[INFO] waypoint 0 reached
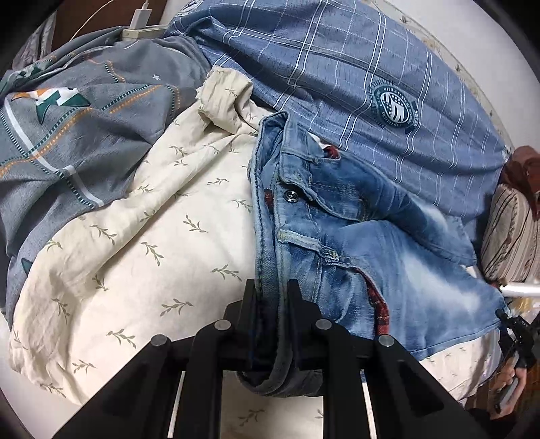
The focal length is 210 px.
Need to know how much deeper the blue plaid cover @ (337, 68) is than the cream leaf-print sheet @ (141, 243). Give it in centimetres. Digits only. 17.7
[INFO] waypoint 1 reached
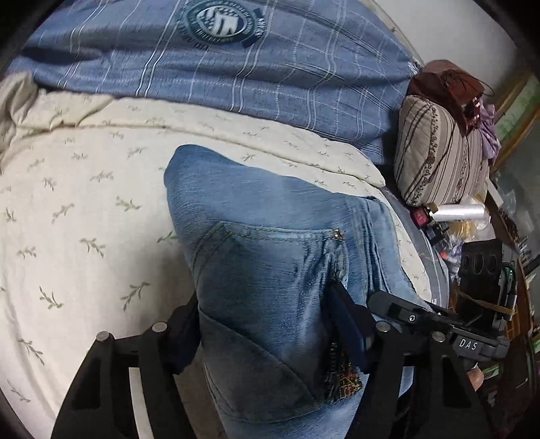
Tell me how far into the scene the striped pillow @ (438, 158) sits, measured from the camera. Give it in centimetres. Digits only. 37.4
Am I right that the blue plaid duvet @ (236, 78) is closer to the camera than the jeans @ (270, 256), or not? no
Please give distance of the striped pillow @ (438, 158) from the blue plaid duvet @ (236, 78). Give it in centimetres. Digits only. 50.6
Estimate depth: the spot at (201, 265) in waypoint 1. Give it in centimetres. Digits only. 10.8
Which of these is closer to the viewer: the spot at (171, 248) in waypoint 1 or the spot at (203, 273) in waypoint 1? spot at (203, 273) in waypoint 1
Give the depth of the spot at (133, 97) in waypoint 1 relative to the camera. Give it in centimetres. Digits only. 21.1
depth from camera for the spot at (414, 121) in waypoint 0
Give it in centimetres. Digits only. 35.6
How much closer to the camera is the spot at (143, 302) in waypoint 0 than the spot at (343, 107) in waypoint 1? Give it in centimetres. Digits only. 26.5
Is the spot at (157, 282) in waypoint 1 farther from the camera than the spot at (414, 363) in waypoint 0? yes
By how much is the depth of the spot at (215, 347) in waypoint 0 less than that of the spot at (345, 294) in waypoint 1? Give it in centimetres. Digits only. 3.8
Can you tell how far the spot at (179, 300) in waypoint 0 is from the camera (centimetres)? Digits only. 14.2
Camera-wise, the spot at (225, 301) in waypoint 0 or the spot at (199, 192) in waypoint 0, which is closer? spot at (225, 301) in waypoint 0
